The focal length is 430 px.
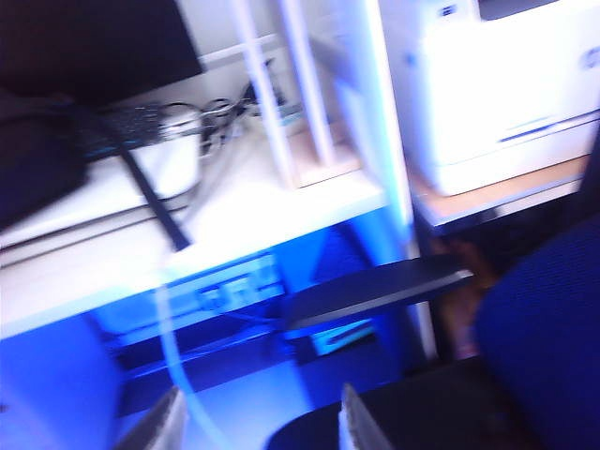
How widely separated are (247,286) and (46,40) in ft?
2.952

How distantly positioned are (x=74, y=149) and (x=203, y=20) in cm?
46.0

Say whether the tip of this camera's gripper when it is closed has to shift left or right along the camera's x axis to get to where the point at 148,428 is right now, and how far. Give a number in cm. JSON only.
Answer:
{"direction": "left", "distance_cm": 2.0}

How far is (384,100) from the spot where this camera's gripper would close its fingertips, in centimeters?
46.3

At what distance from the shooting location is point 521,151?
605mm

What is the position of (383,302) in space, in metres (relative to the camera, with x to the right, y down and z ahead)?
(0.105, 0.105, 0.567)

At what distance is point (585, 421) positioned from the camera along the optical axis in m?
0.438

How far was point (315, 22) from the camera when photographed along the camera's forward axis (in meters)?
0.748

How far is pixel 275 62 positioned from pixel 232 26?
0.134 meters

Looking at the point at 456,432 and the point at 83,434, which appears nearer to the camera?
the point at 456,432

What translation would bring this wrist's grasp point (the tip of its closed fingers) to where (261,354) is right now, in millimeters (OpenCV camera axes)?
(-140, 403, 1336)

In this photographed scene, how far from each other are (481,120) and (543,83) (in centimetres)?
9.0

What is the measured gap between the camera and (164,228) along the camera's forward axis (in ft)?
2.074

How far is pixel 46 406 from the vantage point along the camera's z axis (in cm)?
100.7

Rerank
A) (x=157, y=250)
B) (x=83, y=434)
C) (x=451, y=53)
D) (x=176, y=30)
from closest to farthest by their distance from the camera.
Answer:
(x=451, y=53) → (x=157, y=250) → (x=176, y=30) → (x=83, y=434)

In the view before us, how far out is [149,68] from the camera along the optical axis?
36.17 inches

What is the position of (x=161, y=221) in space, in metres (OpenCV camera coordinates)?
(-0.214, -0.003, 0.635)

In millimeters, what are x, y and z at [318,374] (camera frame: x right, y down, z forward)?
(24, 280, 792)

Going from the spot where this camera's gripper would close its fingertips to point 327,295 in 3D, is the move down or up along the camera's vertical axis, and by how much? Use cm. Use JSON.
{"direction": "down", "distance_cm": 6.3}

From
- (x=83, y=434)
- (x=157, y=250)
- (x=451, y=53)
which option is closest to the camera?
(x=451, y=53)

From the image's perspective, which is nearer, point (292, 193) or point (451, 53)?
point (451, 53)

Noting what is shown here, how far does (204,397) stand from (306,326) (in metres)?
0.944

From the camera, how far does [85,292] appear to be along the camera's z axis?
23.58 inches

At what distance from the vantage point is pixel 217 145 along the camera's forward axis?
2.961 feet

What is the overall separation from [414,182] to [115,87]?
2.208 ft

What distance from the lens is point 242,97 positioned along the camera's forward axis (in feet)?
3.337
